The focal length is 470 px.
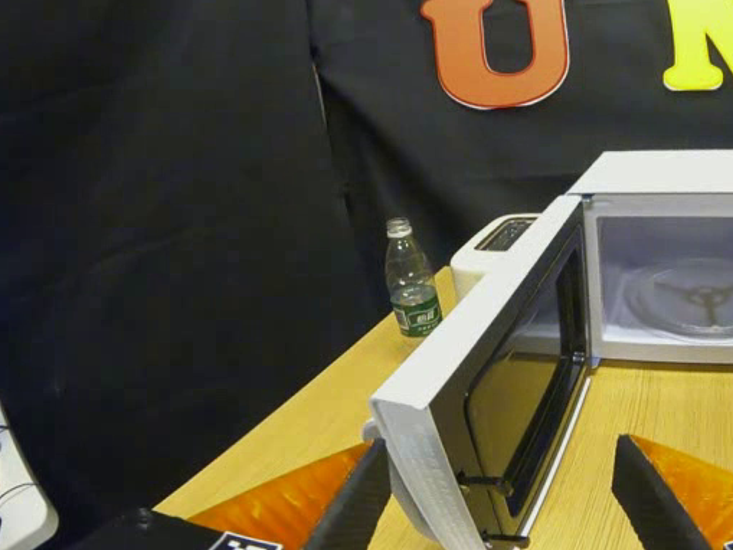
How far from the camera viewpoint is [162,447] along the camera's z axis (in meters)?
0.89

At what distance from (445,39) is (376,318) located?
713 millimetres

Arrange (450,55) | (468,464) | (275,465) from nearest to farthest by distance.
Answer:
1. (468,464)
2. (275,465)
3. (450,55)

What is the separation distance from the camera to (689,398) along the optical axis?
0.39m

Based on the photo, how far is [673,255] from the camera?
0.54m

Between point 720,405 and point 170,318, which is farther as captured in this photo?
point 170,318

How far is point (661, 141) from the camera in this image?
2.173 ft

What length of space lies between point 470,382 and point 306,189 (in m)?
0.79

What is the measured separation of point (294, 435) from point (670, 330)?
0.47 metres

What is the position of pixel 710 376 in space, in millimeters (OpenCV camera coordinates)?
(373, 142, 399)

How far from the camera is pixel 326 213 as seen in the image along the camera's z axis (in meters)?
0.98

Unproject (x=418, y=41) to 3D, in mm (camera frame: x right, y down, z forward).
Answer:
(72, -522, 805)

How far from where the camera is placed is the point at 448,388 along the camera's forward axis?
204 mm

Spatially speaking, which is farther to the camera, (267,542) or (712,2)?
(712,2)

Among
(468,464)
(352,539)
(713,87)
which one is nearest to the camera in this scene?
(352,539)

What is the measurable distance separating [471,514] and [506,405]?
8.3 centimetres

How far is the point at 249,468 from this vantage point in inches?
18.99

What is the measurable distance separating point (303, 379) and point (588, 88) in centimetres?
91.1

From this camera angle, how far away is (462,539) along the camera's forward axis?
24.4 centimetres

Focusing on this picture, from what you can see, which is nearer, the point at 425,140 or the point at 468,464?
the point at 468,464

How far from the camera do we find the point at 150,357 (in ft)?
2.80

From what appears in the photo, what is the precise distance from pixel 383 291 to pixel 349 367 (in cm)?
45.5

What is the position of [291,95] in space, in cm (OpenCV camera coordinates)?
(-17.4, -40.2, 87.3)
